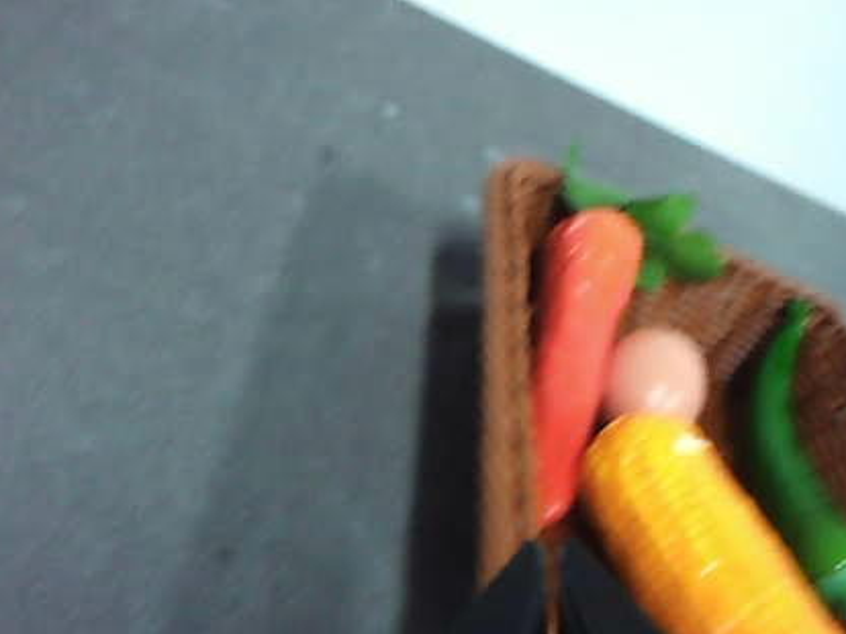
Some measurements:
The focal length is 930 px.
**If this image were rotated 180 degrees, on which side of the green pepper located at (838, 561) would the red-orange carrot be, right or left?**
right

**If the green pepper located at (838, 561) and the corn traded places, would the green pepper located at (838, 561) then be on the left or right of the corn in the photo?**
left

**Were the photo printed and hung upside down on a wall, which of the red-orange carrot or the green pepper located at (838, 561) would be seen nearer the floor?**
the red-orange carrot

